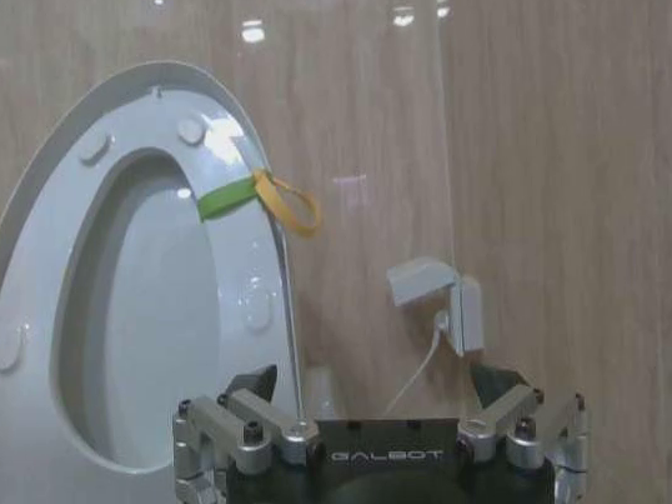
How far is pixel (396, 148) from where the picture was taken (centimeters)?

79.9

What's the 3D distance the lid located at (144, 309) to pixel (396, 148) (centimeters)?

49.8

Find the depth of the lid located at (144, 309). Use centimeters.

55.7

Quick one: depth of pixel (336, 184) (centimeters)?

80.5

Estimate depth: pixel (250, 352). Use centimeters.

46.3

Between pixel (250, 352) and pixel (141, 263), what's the distance (centimeters)?

20.9

Which one is farther, camera-wise: pixel (419, 106) or pixel (592, 220)?

pixel (419, 106)

please estimate depth for pixel (141, 263)
Use centimeters.

56.4

